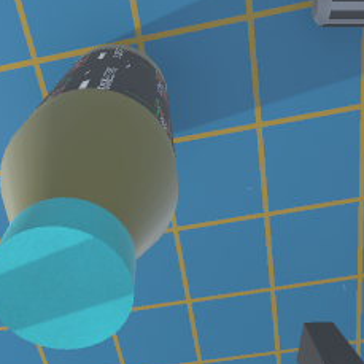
Depth order question: does the bottle at <77, 242> come after the surface at <15, 97> going away from the camera? (Y/N) N
I'd like the distance from the camera to the surface at <41, 186>. Use inches. 4.2 inches
Depth estimate for the surface at <283, 59>, please. Use inches. 9.6 inches
From the camera, how far is the surface at <274, 288>? Use inches. 11.6 inches
need distance the surface at <283, 59> to the bottle at <77, 242>
Use inches. 7.2 inches
